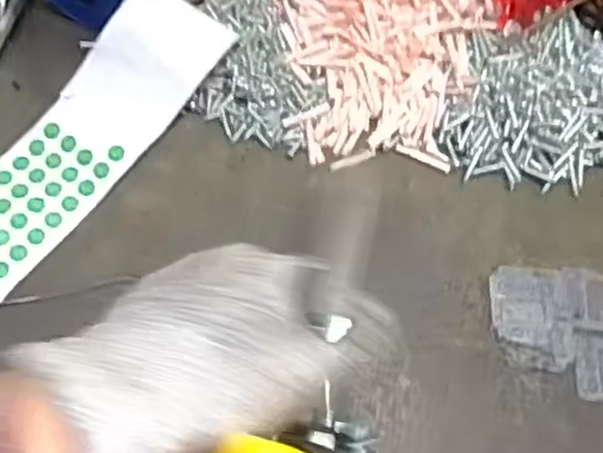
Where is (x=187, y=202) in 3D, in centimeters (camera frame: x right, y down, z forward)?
(-6.5, -1.4, 40.0)

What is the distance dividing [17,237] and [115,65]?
0.367 ft

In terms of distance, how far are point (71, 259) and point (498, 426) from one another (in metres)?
0.241

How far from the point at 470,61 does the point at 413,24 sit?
0.041 metres

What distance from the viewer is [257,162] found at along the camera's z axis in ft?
1.346

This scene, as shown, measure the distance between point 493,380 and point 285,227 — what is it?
5.39 inches

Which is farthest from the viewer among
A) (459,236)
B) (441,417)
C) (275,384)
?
(459,236)

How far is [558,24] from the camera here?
438mm

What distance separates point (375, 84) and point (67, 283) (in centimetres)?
21.1

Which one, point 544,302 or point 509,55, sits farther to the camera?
point 509,55

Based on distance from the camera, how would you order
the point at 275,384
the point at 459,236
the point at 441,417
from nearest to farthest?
the point at 275,384 → the point at 441,417 → the point at 459,236

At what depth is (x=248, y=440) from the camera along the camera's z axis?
24.3cm

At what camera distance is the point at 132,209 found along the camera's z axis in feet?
1.289

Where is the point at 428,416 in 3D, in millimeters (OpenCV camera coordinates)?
(64, 97, 366)

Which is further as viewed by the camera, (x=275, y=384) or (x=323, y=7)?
(x=323, y=7)

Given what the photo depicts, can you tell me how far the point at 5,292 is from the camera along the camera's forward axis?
1.208 ft

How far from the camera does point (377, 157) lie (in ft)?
1.363

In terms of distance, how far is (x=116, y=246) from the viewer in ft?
1.264

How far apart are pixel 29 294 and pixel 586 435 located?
297mm

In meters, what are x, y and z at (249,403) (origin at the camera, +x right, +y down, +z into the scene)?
(-0.019, 0.063, 0.251)

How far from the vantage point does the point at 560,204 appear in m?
0.416

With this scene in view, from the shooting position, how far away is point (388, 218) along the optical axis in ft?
1.325

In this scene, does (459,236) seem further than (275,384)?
Yes
